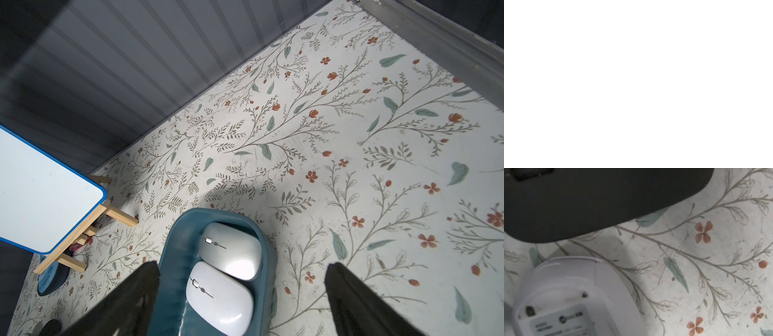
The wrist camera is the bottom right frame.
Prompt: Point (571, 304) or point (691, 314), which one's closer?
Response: Point (571, 304)

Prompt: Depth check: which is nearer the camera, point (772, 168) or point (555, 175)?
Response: Point (555, 175)

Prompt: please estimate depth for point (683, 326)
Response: 142 millimetres

